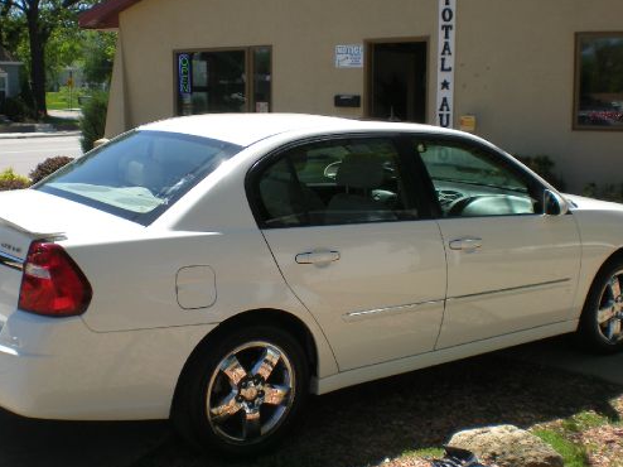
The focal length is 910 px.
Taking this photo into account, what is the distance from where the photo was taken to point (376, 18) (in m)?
12.3

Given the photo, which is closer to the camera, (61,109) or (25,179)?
(25,179)

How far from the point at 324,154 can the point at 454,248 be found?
33.9 inches

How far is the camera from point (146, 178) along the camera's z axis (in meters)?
4.50

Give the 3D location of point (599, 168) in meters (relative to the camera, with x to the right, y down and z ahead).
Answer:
(3.51, -0.79, 11.15)

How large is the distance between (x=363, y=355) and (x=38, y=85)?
49268 mm

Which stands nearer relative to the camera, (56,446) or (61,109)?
(56,446)

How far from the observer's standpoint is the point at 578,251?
557 centimetres

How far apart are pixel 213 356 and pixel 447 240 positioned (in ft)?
4.99

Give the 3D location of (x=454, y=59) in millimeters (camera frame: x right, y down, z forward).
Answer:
(1868, -2266, 11900)

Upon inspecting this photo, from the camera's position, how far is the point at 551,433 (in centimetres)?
472

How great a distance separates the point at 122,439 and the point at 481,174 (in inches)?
104

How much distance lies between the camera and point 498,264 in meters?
5.12

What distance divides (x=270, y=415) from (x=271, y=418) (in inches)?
0.5

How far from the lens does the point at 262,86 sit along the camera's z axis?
528 inches

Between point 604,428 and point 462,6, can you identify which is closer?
point 604,428

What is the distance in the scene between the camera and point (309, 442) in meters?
4.53

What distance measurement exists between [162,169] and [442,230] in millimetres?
1523

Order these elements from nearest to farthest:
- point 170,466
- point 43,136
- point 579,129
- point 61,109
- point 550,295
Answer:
point 170,466 < point 550,295 < point 579,129 < point 43,136 < point 61,109

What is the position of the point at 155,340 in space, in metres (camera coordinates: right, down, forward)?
(-0.67, 0.46, 3.88)

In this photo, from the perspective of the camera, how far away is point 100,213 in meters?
4.22

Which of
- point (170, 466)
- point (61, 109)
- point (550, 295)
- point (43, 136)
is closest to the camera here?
point (170, 466)

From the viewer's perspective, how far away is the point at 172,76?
1432 centimetres
